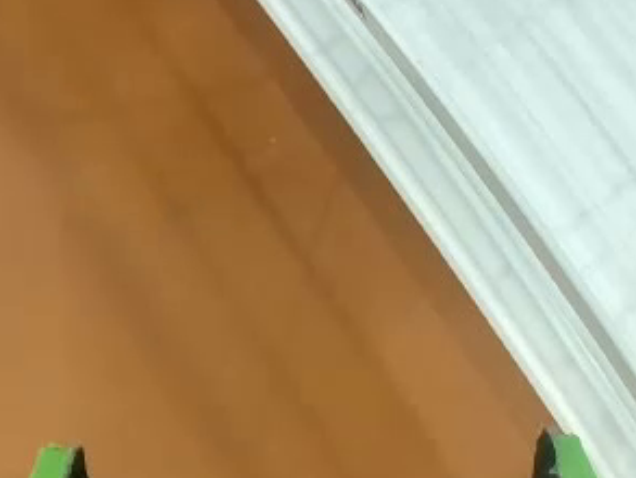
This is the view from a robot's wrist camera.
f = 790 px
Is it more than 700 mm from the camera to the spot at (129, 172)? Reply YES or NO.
NO
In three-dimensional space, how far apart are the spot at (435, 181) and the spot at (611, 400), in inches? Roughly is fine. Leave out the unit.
4
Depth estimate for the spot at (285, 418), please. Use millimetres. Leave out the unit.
294
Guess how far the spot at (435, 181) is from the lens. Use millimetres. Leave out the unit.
295
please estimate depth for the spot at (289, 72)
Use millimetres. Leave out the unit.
309
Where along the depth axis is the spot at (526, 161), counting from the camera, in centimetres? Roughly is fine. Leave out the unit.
29
